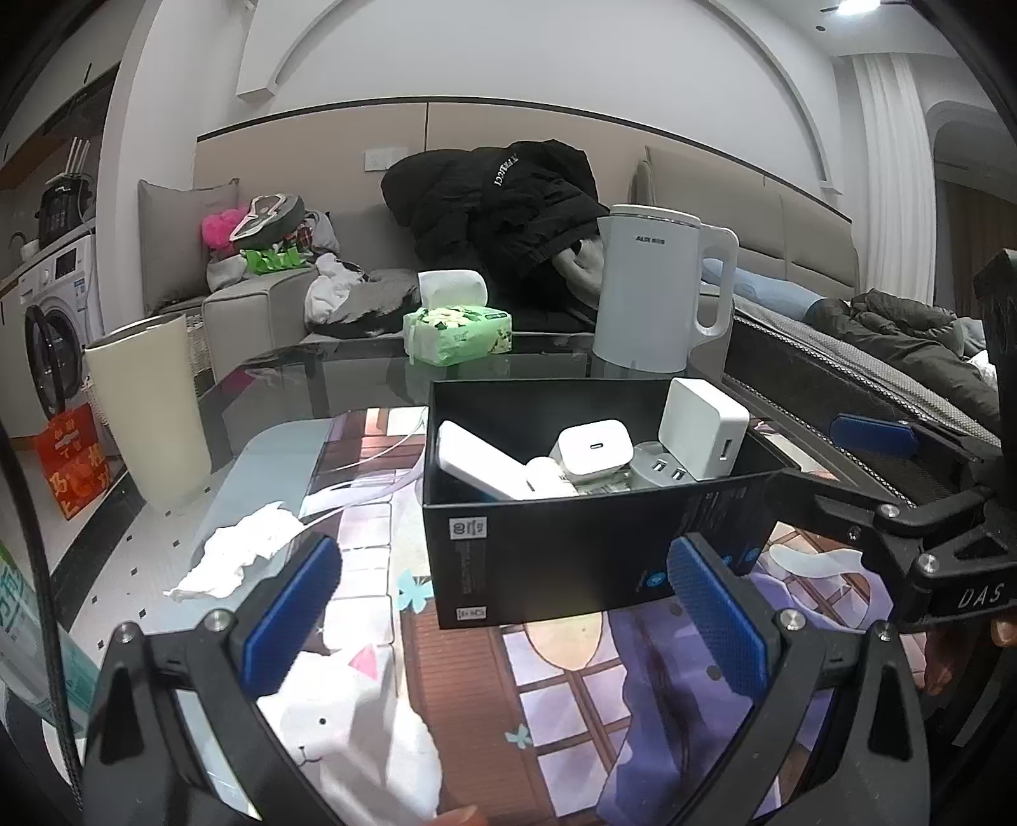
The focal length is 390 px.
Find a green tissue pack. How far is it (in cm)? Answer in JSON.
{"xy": [443, 337], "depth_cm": 44.8}
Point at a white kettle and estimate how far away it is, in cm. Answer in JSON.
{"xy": [655, 250], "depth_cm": 43.8}
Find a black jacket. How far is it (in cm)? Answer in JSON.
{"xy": [489, 210], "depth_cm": 93.3}
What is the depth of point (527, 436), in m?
0.250
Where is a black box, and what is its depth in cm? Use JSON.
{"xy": [506, 563], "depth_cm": 14.1}
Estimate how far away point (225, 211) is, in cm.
97.0
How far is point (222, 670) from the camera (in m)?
0.046
